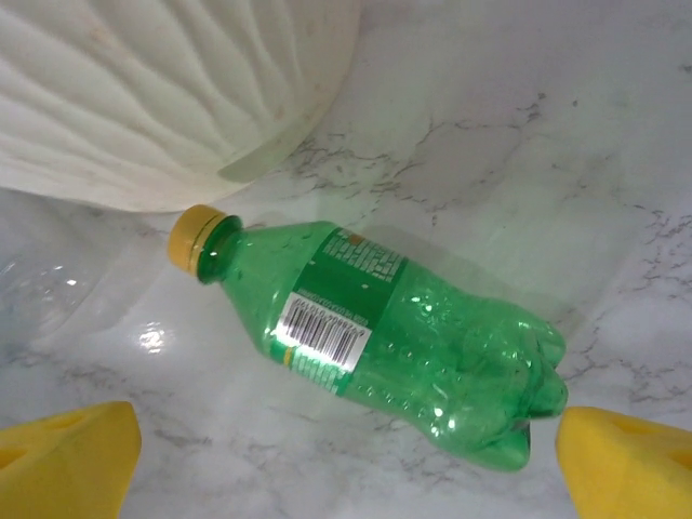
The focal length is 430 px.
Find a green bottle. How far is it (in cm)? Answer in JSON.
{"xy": [359, 319], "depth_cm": 14.4}
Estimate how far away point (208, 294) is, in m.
0.21
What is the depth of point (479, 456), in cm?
15.0
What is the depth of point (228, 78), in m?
0.14
